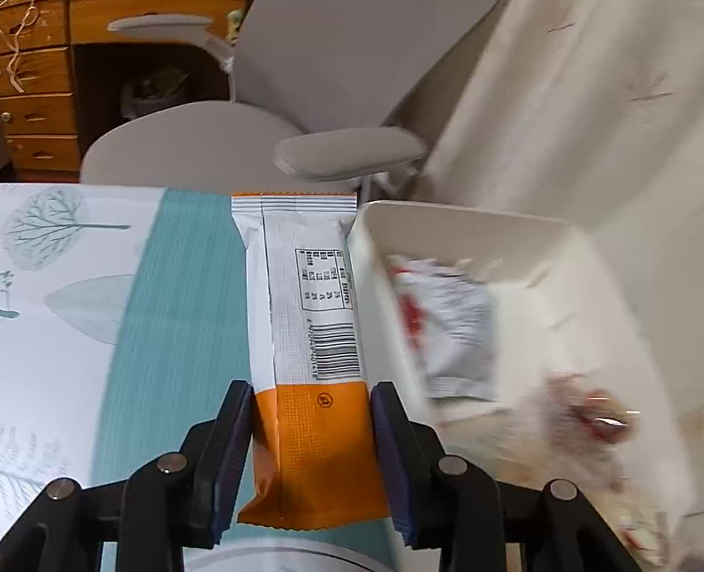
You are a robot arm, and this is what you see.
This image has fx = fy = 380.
[INFO] point (472, 141) depth (from camera): 479 millimeters
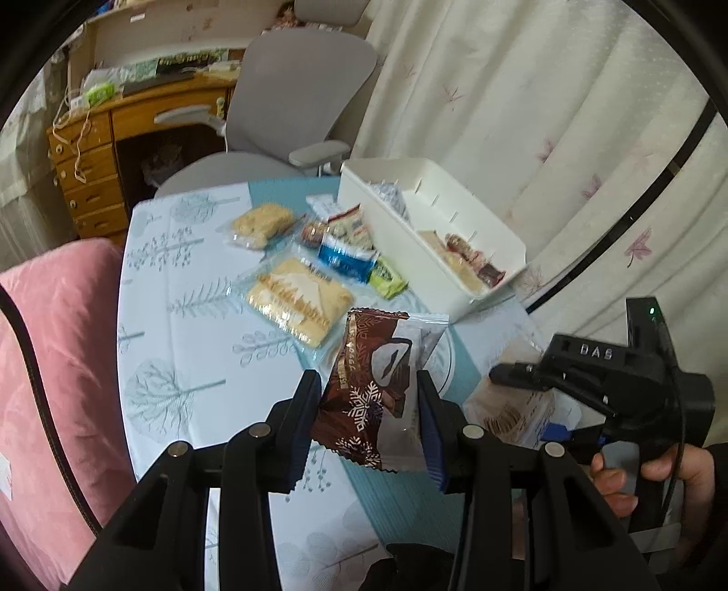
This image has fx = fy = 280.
[INFO] point (287, 482) depth (from camera): 63 millimeters
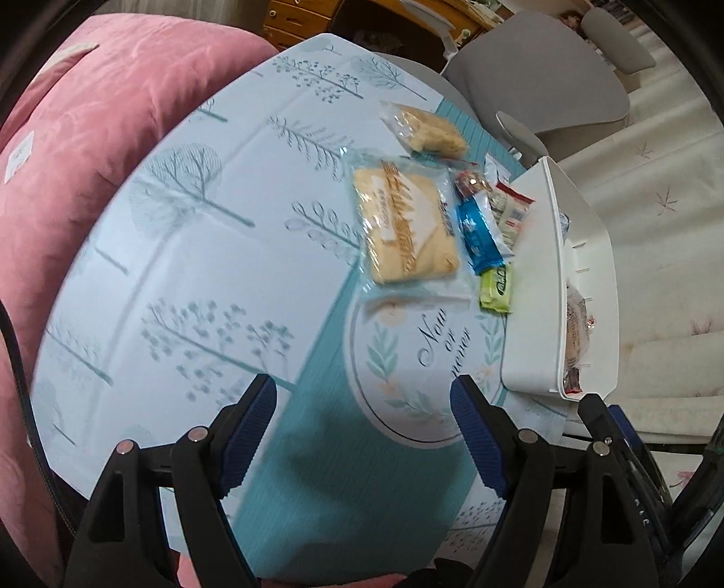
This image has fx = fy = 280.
[INFO] point (535, 282) depth (from camera): 265 millimeters
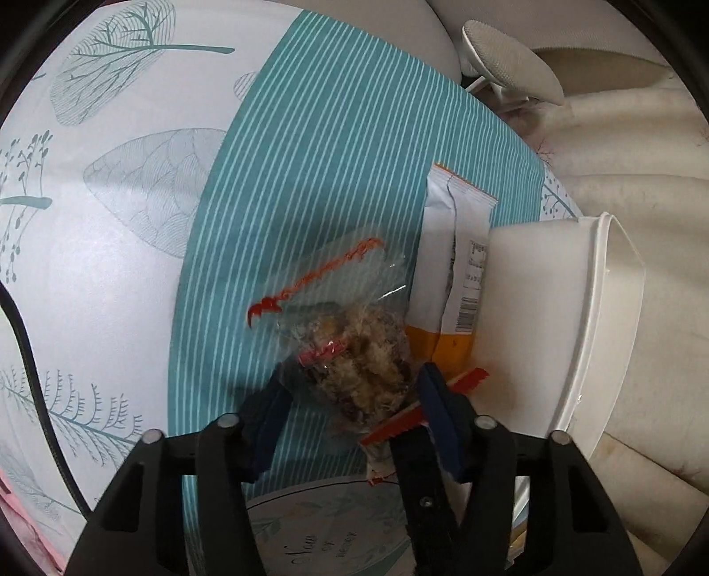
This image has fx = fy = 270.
[INFO] point (219, 315) depth (from camera): 107 millimeters
